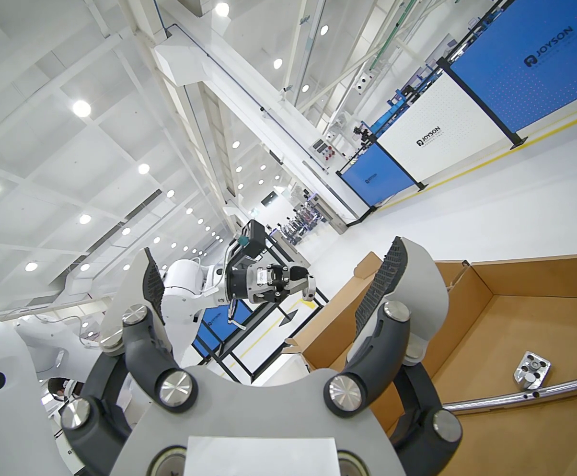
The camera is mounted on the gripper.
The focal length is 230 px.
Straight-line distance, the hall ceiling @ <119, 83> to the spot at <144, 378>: 12 feet.
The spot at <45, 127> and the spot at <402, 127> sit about 13 feet from each other.
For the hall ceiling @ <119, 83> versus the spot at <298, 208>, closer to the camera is the hall ceiling @ <119, 83>.
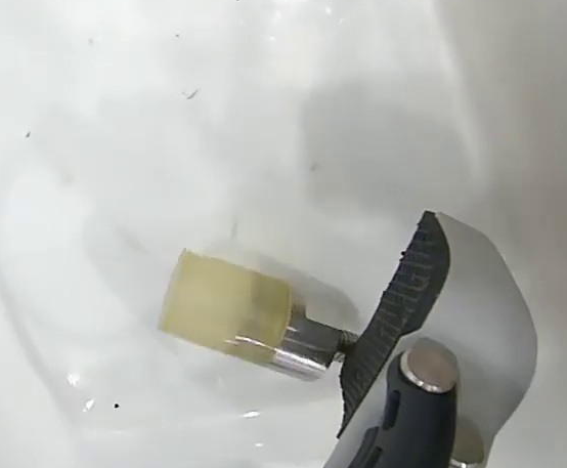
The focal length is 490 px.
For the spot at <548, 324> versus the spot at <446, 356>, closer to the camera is the spot at <446, 356>.
